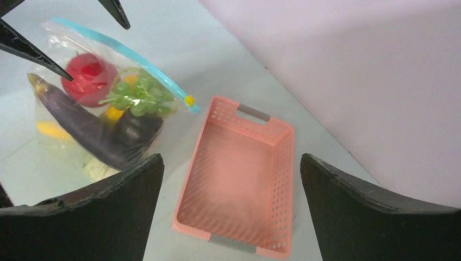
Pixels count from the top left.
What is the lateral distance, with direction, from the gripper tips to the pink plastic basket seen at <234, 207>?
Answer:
Right: 0.2 inches.
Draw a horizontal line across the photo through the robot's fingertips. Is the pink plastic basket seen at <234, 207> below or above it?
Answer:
Below.
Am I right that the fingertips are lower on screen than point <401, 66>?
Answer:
Yes.
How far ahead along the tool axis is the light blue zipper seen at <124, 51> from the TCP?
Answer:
7.8 inches.
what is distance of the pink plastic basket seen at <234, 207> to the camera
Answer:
19.1 inches.
